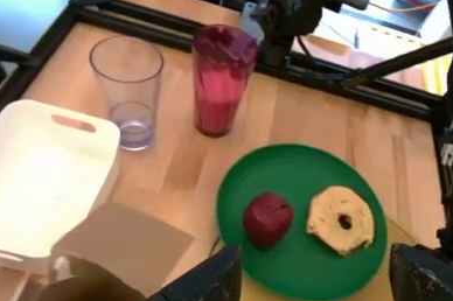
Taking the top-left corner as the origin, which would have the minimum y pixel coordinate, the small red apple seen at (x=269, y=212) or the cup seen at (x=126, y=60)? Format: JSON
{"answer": "the cup"}
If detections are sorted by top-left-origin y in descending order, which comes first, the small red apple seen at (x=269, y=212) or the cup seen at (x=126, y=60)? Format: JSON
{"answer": "the small red apple"}
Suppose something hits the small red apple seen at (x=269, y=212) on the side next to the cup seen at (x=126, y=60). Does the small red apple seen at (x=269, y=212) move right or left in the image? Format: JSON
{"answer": "right"}
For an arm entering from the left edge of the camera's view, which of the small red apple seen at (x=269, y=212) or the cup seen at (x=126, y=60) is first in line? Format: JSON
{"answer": "the cup"}
